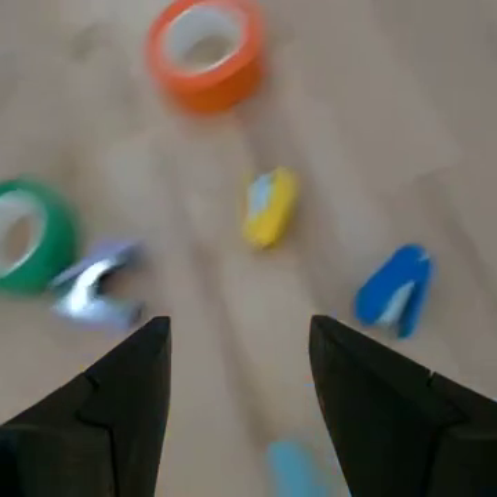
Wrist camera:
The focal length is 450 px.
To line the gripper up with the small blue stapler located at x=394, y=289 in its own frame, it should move 0.07 metres right and 0.02 metres down.
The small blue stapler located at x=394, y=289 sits 0.11 metres from the gripper's fingertips.
